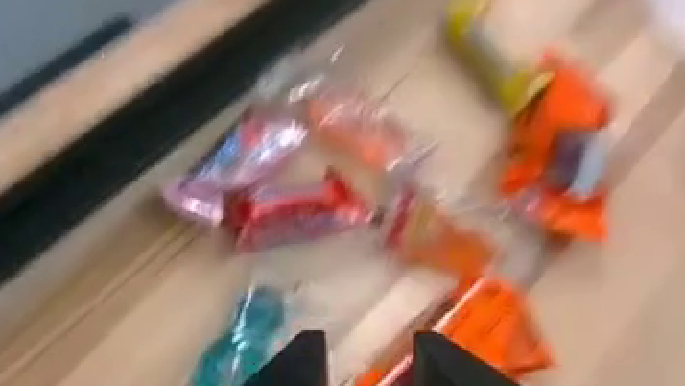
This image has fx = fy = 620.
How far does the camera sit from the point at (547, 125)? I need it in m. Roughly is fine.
Approximately 0.27 metres
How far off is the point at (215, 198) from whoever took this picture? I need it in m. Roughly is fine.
Approximately 0.22 metres
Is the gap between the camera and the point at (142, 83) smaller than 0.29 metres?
Yes
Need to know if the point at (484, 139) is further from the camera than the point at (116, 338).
Yes
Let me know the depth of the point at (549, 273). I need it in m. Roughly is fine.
Approximately 0.27 metres
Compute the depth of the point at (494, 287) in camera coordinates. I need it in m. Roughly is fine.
Approximately 0.25 metres
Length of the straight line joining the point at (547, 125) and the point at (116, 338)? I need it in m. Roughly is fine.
Approximately 0.19 metres
